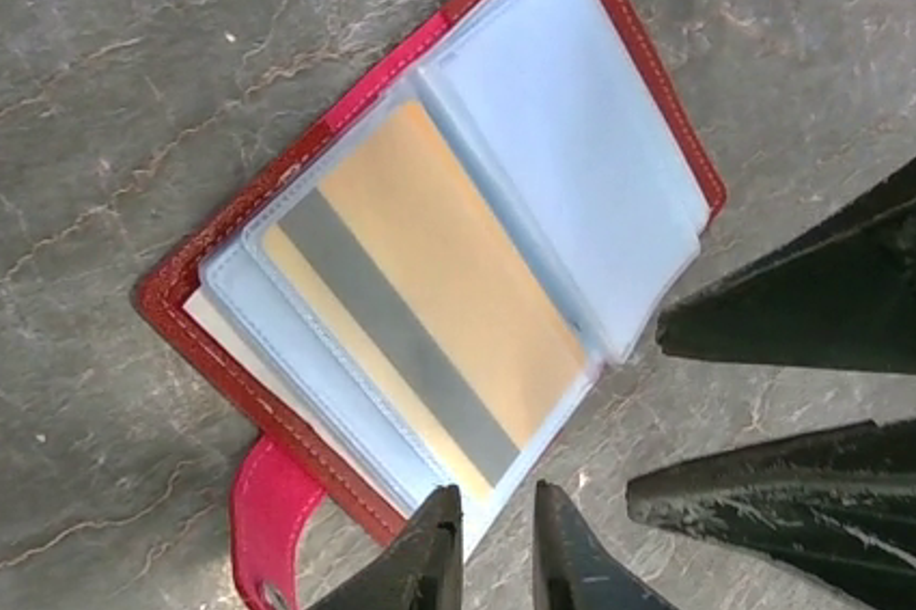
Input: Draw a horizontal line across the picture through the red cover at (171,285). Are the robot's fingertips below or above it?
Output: below
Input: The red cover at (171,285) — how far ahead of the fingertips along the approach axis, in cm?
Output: about 4.9 cm
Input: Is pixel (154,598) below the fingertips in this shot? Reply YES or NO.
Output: YES
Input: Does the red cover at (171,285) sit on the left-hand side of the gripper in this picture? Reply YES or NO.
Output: YES
